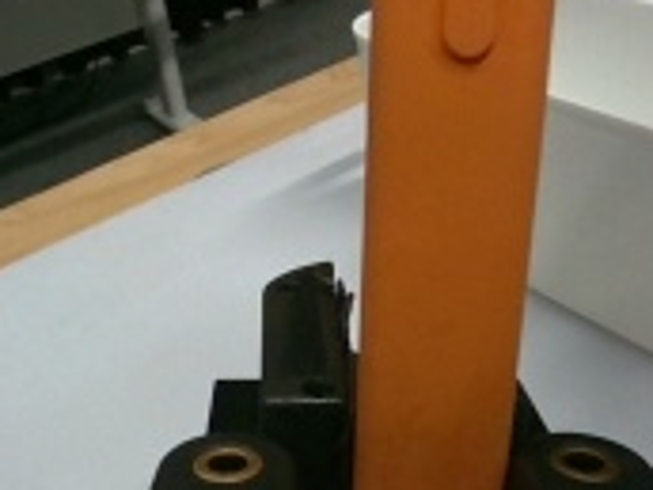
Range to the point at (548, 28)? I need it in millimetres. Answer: Around 67 mm.
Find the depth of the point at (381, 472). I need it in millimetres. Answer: Around 75 mm.
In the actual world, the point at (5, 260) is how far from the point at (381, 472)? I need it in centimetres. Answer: Around 41.9 cm.
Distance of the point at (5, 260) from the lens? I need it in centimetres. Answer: Around 45.1 cm.
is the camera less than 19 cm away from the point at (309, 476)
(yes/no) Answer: Yes.
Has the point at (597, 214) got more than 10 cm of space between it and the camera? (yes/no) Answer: Yes.
